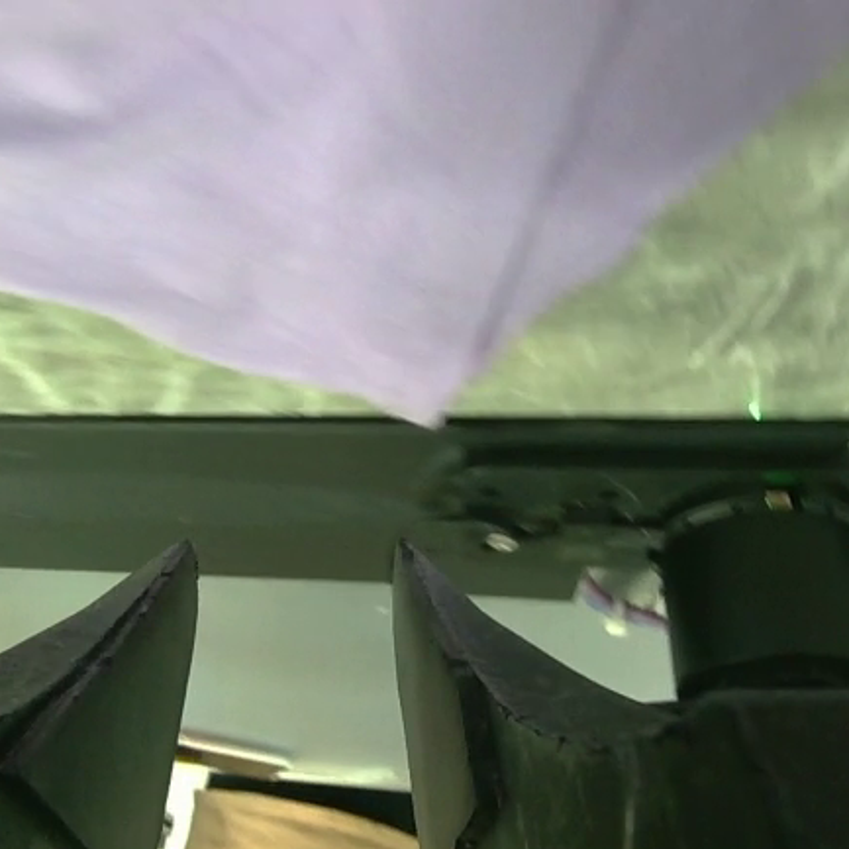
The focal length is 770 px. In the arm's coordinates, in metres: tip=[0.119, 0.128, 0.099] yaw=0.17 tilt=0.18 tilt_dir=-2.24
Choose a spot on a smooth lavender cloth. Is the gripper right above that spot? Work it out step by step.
Smooth lavender cloth: pixel (336, 195)
Where the gripper would land: (344, 263)
Offset right in the image ≈ -0.002 m
Offset up in the image ≈ 0.019 m
Image right, in the arm's axes = (cos(yaw), sin(yaw)) = (cos(0.17), sin(0.17)) = (0.986, 0.169)
Image up, in the arm's axes = (-sin(yaw), cos(yaw)) = (-0.169, 0.986)
Move = offset right × image right + offset up × image up = -0.002 × (0.986, 0.169) + 0.019 × (-0.169, 0.986) = (-0.005, 0.018) m
Target = tip + move = (0.119, 0.128) + (-0.005, 0.018) = (0.114, 0.146) m
Distance to move = √((-0.005)² + 0.018²) = 0.019 m
Lined up (within 0.02 m)? 0.019 < 0.02, so yes
